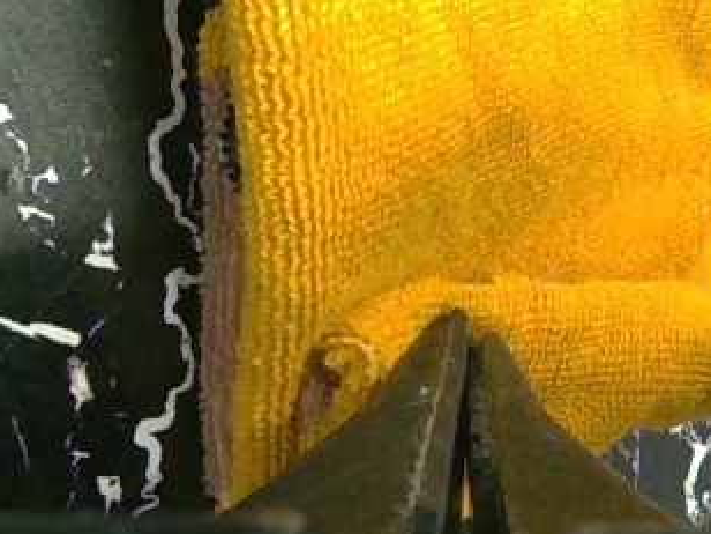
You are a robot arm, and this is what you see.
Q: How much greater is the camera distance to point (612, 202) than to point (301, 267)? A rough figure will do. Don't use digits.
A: five centimetres
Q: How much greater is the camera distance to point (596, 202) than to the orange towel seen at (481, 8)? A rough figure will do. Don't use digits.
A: three centimetres
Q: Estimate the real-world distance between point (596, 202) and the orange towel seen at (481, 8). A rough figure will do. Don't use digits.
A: five centimetres
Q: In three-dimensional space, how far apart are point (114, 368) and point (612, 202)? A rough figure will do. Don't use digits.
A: nine centimetres
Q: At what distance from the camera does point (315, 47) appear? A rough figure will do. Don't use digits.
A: eleven centimetres
